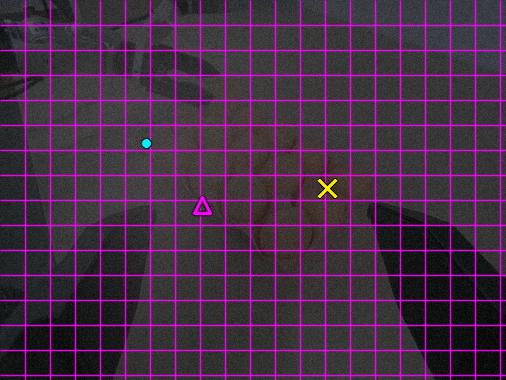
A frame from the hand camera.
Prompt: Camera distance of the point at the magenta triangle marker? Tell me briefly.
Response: Around 31.7 centimetres.

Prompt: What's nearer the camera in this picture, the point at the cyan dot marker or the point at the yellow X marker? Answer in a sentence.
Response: I'd say the point at the yellow X marker.

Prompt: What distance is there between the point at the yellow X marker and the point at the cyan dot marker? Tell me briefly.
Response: 20.8 centimetres

